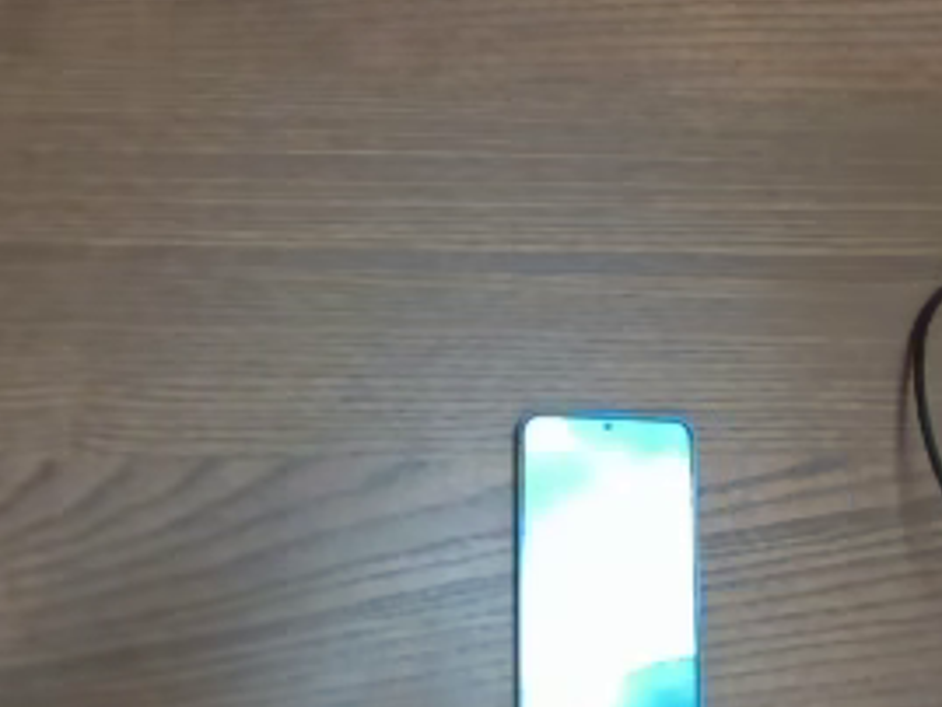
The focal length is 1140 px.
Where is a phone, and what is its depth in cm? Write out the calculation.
Location: (607, 467)
Opposite edges: (515, 609), (697, 605)
Apparent span = √((697 − 515)² + (609 − 605)²) = 182 px
Actual span ≈ 7.6 cm
Depth = focal length × actual span ÷ apparent span = 1140 × 7.6 ÷ 182 = 47.6 cm
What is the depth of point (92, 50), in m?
0.48
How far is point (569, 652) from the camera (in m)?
0.46
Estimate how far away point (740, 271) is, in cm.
51.4
